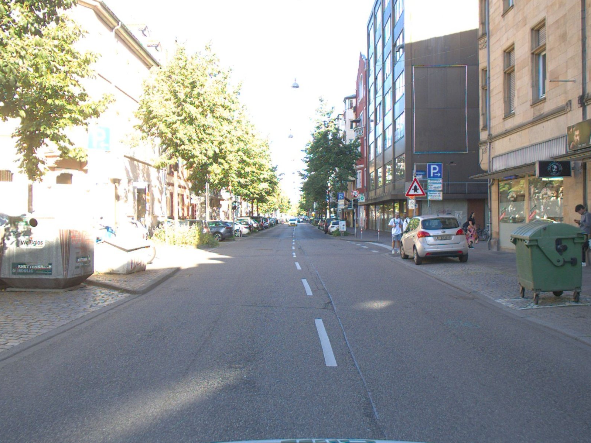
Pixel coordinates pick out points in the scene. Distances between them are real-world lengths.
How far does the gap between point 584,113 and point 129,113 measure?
1219 inches

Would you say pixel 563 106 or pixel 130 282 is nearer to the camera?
pixel 130 282

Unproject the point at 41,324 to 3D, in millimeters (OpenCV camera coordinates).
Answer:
(-3621, 1400, 8532)

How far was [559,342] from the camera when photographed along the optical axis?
25.0ft

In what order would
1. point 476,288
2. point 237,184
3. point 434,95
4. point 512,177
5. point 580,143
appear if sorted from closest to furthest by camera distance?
point 476,288 < point 580,143 < point 512,177 < point 434,95 < point 237,184

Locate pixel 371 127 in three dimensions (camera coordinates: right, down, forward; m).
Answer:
(9.67, -11.43, 75.61)

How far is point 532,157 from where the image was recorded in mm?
20782

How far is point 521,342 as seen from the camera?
759 cm

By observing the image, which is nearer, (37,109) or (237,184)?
(37,109)

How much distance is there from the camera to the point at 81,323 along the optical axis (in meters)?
8.93

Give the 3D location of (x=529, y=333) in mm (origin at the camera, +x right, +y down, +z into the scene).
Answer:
(3225, 1472, 8212)

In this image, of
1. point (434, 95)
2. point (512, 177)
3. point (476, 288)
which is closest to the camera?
point (476, 288)

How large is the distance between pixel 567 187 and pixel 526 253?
8.13m

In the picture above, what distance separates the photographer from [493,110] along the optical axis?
25.2 metres

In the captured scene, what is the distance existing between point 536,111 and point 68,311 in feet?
55.8

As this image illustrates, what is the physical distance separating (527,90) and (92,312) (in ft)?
57.3

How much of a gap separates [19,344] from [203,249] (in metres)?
21.8

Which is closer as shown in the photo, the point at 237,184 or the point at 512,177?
the point at 512,177

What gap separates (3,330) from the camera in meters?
8.15

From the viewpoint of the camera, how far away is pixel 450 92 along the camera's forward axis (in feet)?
149

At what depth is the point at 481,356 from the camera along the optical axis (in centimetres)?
680

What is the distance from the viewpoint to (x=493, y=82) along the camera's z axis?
25.1 m

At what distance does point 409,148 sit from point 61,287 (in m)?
36.4
